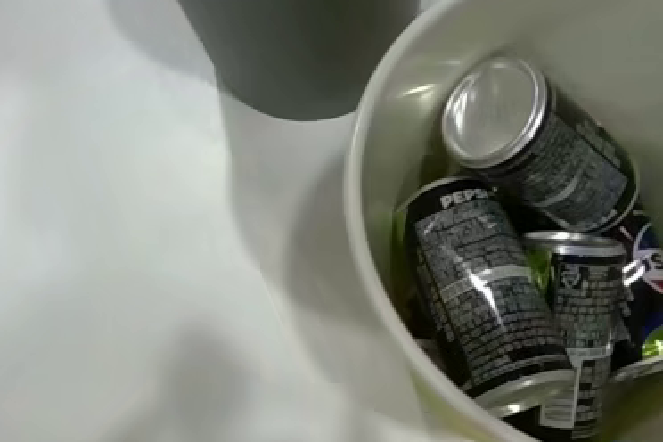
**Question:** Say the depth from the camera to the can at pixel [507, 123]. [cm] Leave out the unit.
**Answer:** 30.9

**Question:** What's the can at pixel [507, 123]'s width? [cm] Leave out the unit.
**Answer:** 5.1

